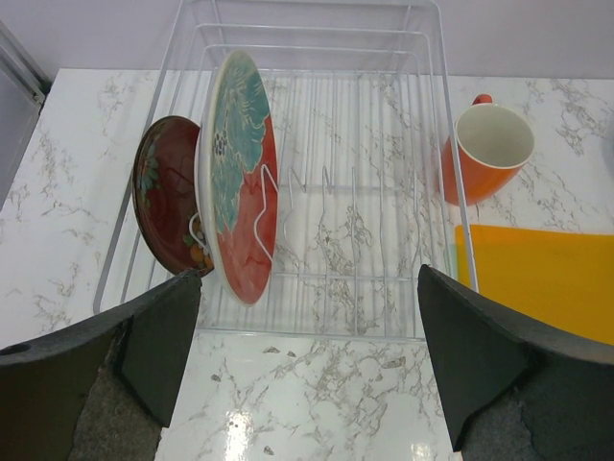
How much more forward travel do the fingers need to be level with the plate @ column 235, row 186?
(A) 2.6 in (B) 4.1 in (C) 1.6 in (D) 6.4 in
D
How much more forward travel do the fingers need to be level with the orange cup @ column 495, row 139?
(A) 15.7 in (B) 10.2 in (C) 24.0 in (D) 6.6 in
B
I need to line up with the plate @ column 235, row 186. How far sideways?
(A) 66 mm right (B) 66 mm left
B
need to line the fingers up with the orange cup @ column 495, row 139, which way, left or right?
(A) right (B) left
A
